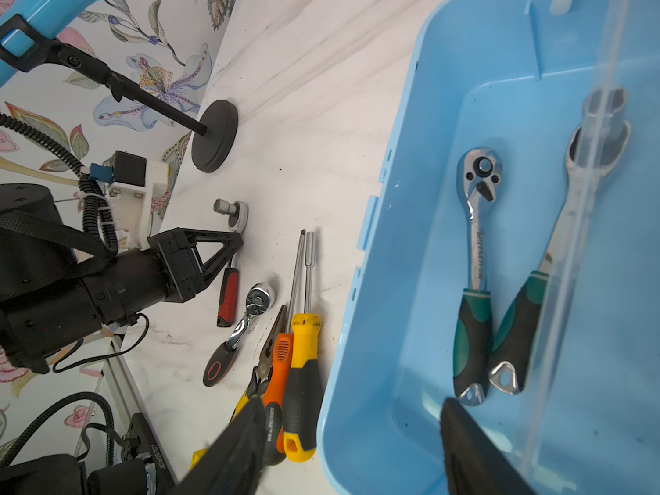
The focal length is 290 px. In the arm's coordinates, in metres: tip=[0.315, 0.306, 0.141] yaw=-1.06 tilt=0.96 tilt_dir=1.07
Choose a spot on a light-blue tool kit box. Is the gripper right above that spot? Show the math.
Light-blue tool kit box: at (637, 430)
Spot straight below the gripper: (455, 384)
Error right in the image: about 0.079 m
Error up in the image: about -0.016 m
Image right, in the arm's axes = (cos(yaw), sin(yaw)) = (cos(-1.06), sin(-1.06)) = (0.489, -0.872)
Image up, in the arm's axes = (-sin(yaw), cos(yaw)) = (0.872, 0.489)
Move = error right * image right + error up * image up = 0.079 * (0.489, -0.872) + (-0.016) * (0.872, 0.489) = (0.025, -0.077) m
Target = tip + move = (0.315, 0.306) + (0.025, -0.077) = (0.340, 0.229) m
Length of the move = sqrt(0.025^2 + (-0.077)^2) = 0.081 m
Lined up (within 0.02 m)? 0.081 >= 0.02, so no
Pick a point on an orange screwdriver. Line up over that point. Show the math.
Orange screwdriver: at (274, 448)
Spot straight below the gripper: (455, 384)
Error right in the image: about -0.155 m
Error up in the image: about -0.055 m
Image right, in the arm's axes = (cos(yaw), sin(yaw)) = (cos(-1.06), sin(-1.06)) = (0.489, -0.872)
Image up, in the arm's axes = (-sin(yaw), cos(yaw)) = (0.872, 0.489)
Move = error right * image right + error up * image up = -0.155 * (0.489, -0.872) + (-0.055) * (0.872, 0.489) = (-0.124, 0.108) m
Target = tip + move = (0.315, 0.306) + (-0.124, 0.108) = (0.191, 0.414) m
Length of the move = sqrt((-0.124)^2 + 0.108^2) = 0.164 m
Lined up before moving (within 0.02 m)? 0.164 >= 0.02, so no
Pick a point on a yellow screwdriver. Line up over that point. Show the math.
Yellow screwdriver: at (304, 388)
Spot straight below the gripper: (455, 384)
Error right in the image: about -0.122 m
Error up in the image: about -0.009 m
Image right, in the arm's axes = (cos(yaw), sin(yaw)) = (cos(-1.06), sin(-1.06)) = (0.489, -0.872)
Image up, in the arm's axes = (-sin(yaw), cos(yaw)) = (0.872, 0.489)
Move = error right * image right + error up * image up = -0.122 * (0.489, -0.872) + (-0.009) * (0.872, 0.489) = (-0.068, 0.102) m
Target = tip + move = (0.315, 0.306) + (-0.068, 0.102) = (0.247, 0.408) m
Length of the move = sqrt((-0.068)^2 + 0.102^2) = 0.123 m
Lined up before moving (within 0.02 m)? 0.123 >= 0.02, so no
